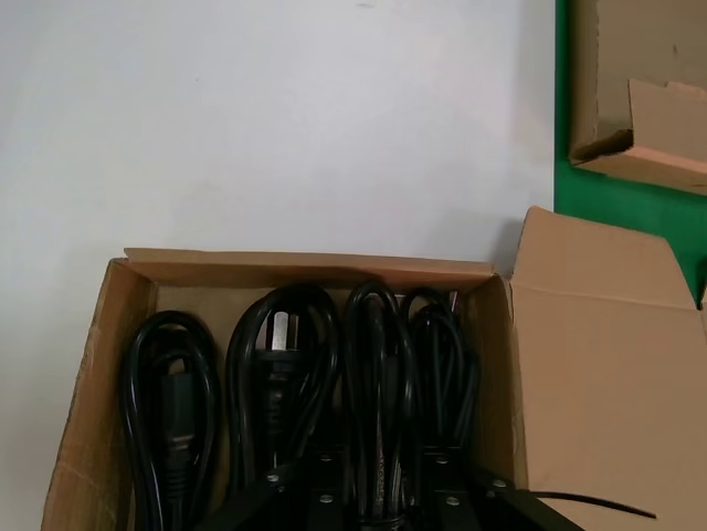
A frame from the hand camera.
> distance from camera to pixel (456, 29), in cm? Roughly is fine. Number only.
32
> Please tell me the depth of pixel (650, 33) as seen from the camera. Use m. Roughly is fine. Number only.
0.34
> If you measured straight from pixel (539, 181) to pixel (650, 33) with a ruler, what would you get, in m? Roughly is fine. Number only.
0.17
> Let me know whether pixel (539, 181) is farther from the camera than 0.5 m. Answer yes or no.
No.
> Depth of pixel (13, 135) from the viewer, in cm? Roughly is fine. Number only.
26
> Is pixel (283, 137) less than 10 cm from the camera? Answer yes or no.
No.
